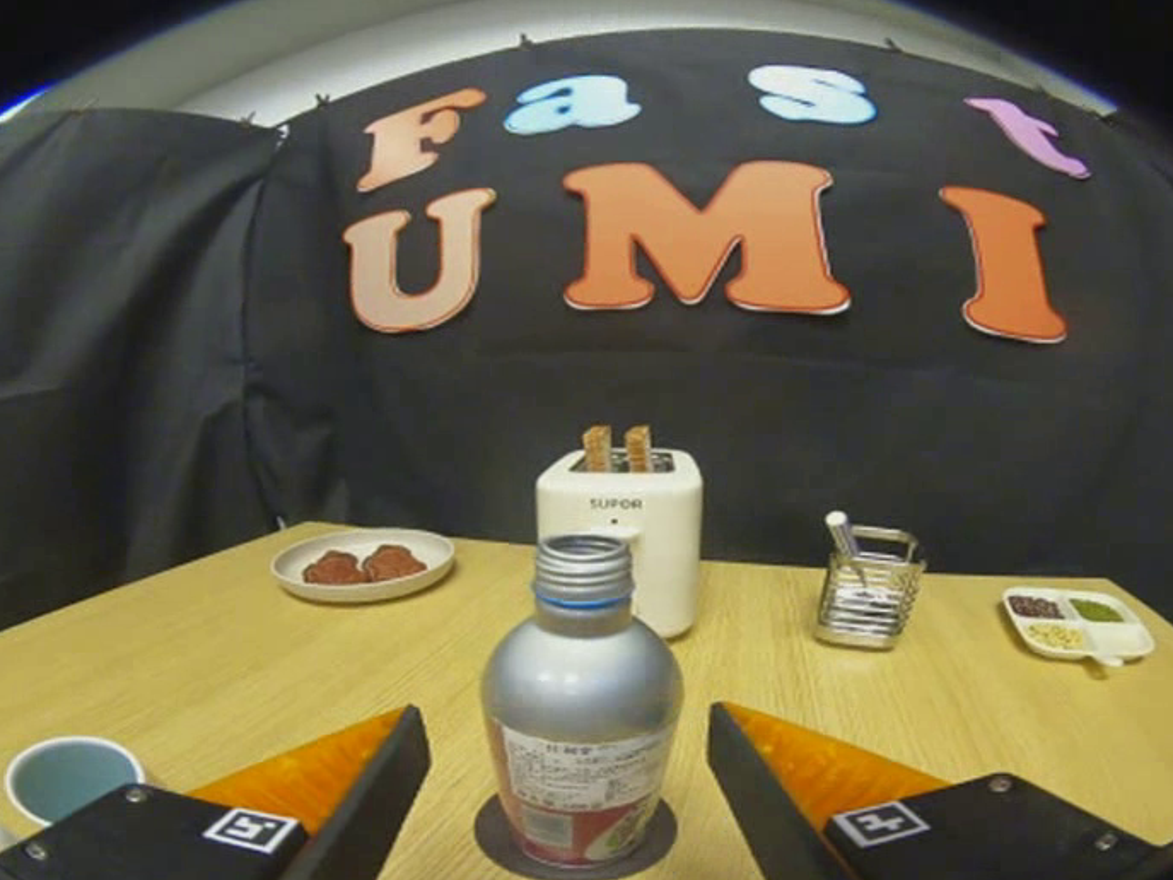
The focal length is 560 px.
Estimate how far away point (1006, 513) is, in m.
0.610
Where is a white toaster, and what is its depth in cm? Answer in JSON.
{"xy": [624, 504], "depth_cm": 45.1}
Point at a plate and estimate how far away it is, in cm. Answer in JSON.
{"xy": [342, 593], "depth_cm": 52.6}
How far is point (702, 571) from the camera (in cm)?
61.7
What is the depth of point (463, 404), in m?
0.877
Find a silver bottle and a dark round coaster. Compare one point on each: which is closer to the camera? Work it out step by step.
Silver bottle: at (584, 670), depth: about 17.7 cm
Dark round coaster: at (494, 833), depth: about 25.2 cm
Compare the depths: 17.7 < 25.2
Closer: silver bottle
